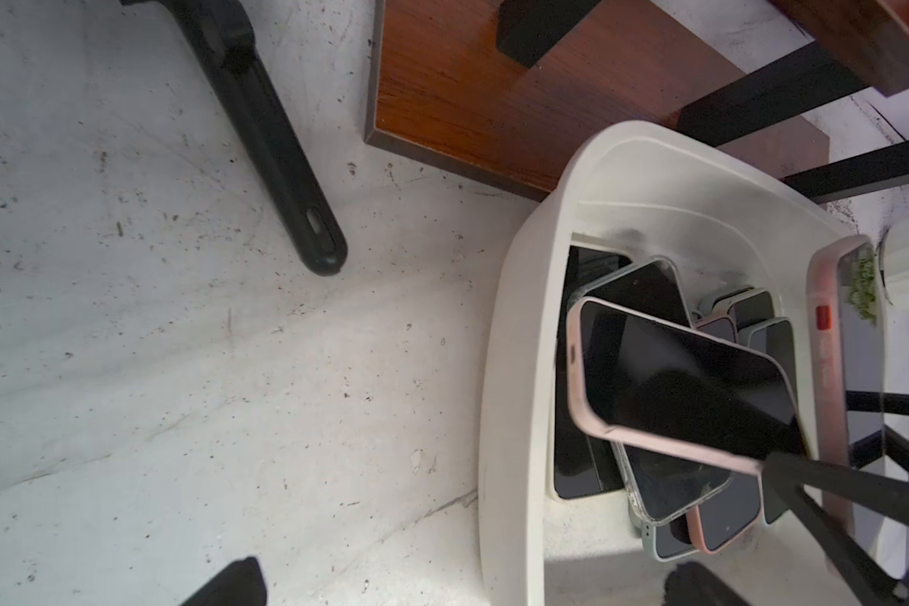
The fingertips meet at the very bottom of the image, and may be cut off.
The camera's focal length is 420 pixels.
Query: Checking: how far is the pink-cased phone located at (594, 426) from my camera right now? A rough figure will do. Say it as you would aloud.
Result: Twenty-one centimetres
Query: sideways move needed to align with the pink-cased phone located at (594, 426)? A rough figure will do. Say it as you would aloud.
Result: Six centimetres right
